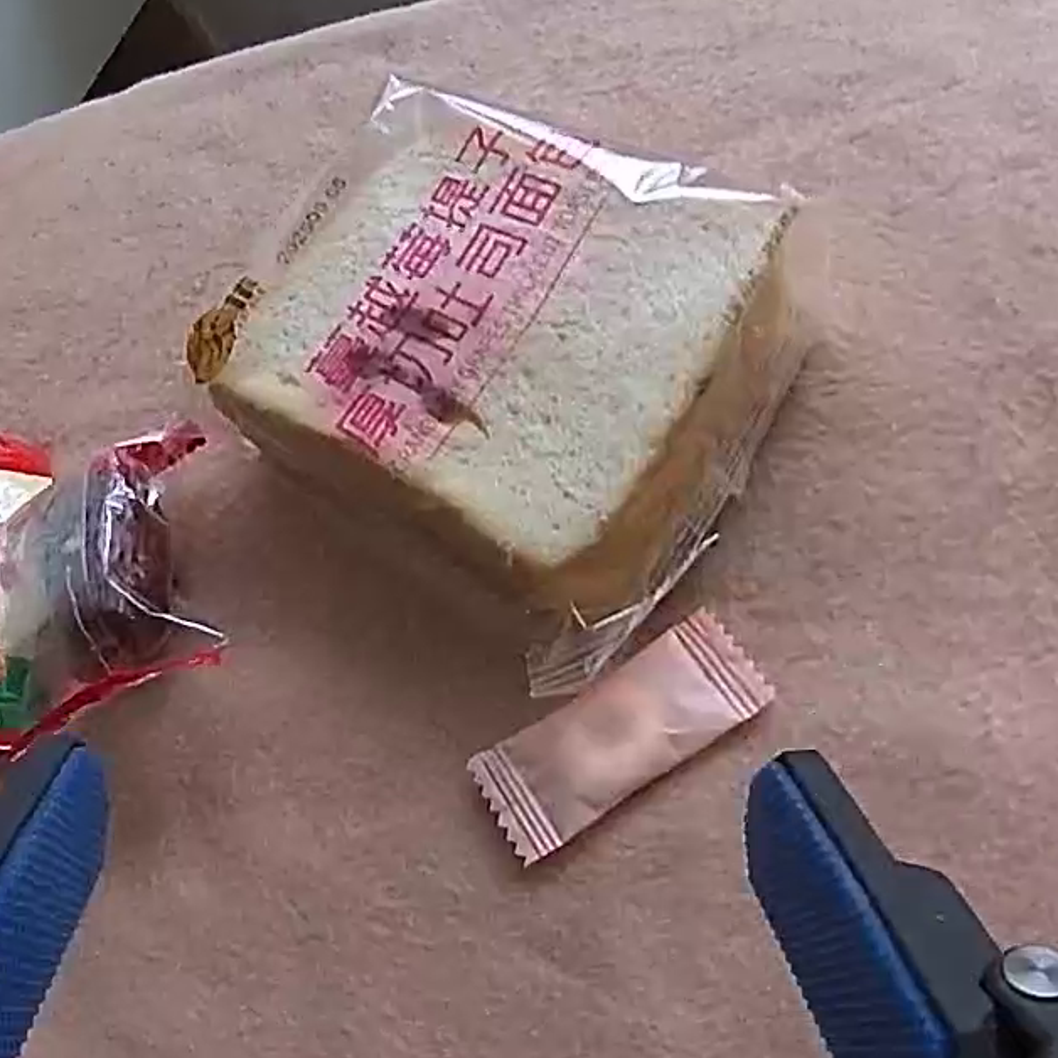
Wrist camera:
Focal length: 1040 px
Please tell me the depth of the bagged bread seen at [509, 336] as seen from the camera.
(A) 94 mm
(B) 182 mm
(B)
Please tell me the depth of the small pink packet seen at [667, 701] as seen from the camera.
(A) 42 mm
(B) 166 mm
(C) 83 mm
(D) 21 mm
(B)
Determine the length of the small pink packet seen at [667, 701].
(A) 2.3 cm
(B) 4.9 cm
(B)
